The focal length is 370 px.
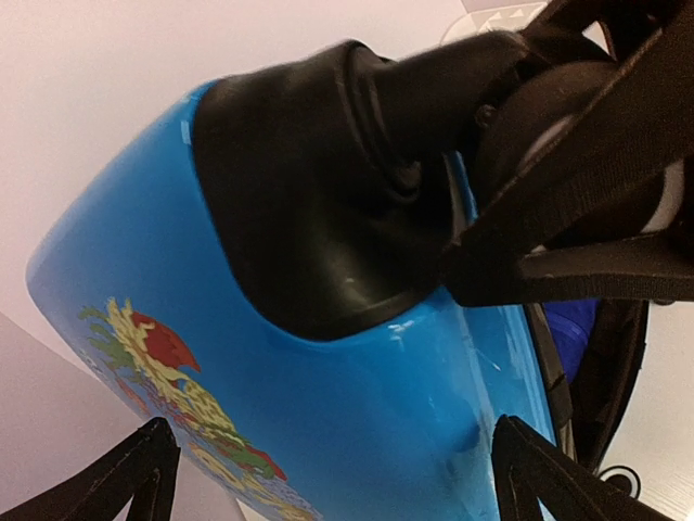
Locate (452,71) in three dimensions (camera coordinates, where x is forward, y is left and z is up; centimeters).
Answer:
(6.7, -2.4, 3.7)

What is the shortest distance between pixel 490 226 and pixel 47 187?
57.5 cm

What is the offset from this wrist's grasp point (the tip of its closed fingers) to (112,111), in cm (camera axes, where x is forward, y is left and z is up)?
(34.0, 32.1, 25.6)

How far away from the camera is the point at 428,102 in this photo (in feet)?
0.224

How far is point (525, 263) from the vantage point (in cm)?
6.3

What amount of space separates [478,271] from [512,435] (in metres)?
0.050

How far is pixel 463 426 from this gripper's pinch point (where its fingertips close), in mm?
35

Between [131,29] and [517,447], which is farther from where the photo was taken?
[131,29]

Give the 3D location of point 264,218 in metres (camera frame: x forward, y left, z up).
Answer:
(0.074, 0.015, 0.007)

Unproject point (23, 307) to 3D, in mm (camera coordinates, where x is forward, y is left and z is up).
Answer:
(445, 510, -88)

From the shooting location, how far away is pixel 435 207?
7.6 centimetres

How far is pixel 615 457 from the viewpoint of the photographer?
290mm

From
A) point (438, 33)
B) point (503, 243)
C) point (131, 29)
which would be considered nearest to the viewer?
point (503, 243)

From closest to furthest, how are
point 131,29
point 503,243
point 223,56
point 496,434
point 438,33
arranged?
point 503,243, point 496,434, point 131,29, point 223,56, point 438,33

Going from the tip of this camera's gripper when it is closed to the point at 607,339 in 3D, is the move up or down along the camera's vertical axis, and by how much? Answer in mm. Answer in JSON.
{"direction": "down", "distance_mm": 42}

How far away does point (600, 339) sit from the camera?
330 millimetres

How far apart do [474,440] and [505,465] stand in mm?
12

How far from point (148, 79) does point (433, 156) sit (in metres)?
0.528

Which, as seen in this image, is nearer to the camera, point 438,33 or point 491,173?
point 491,173

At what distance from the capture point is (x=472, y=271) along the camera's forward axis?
0.224 feet

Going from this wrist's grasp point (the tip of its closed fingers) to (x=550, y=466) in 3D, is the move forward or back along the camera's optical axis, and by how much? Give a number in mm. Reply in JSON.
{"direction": "back", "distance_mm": 30}

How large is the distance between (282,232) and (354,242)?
15 mm

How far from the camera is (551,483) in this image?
60mm

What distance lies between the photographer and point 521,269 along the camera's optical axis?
0.204 ft

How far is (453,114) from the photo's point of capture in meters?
0.068

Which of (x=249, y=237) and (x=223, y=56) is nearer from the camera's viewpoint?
(x=249, y=237)

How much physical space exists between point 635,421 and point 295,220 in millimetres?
474
